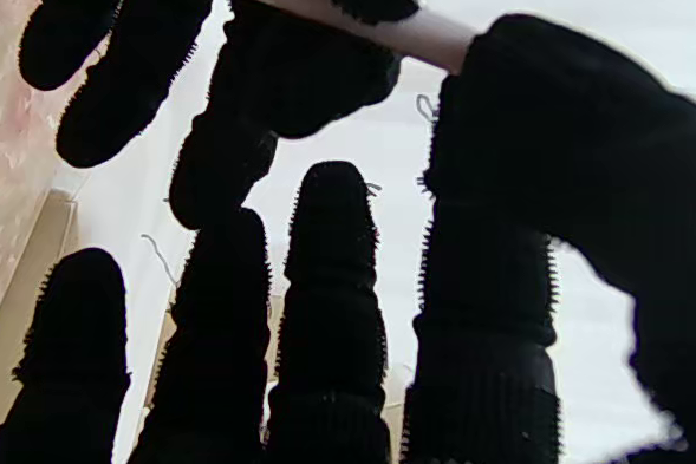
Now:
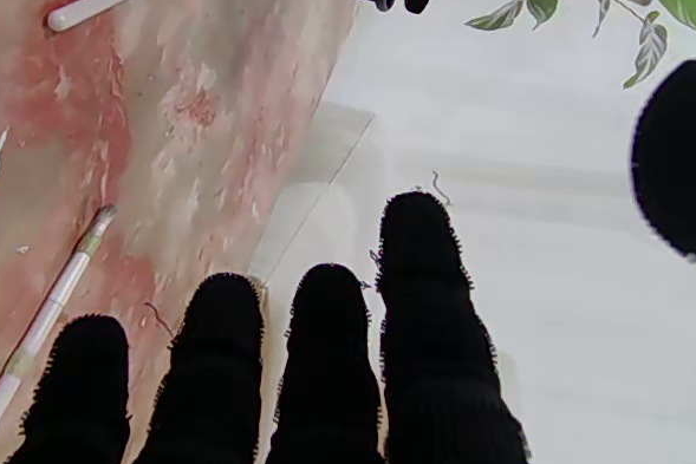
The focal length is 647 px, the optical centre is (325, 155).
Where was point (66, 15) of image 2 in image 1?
out of view
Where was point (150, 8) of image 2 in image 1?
out of view
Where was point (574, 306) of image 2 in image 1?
[386, 200]
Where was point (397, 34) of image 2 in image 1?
out of view
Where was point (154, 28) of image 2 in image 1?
out of view
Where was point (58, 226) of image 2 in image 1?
out of view
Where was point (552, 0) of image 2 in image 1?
out of view
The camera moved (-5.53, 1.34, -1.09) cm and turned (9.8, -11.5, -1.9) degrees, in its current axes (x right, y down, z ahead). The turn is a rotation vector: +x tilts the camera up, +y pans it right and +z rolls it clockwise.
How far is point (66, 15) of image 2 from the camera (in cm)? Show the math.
In image 1: out of view, so can't triangulate
Depth ≈ 24.5 cm
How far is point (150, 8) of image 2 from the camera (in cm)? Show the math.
In image 1: out of view, so can't triangulate
Depth ≈ 31.4 cm
